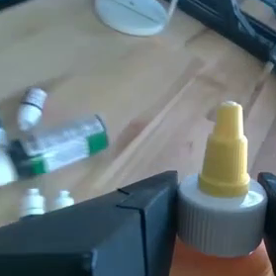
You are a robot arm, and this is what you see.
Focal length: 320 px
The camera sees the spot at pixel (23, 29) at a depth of 39.7 cm.
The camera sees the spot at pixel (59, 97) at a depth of 34.9 cm.
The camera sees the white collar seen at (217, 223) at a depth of 8.3 cm.
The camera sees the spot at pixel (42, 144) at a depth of 27.2 cm.
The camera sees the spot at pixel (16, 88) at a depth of 34.3 cm.
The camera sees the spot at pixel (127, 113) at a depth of 35.5 cm.
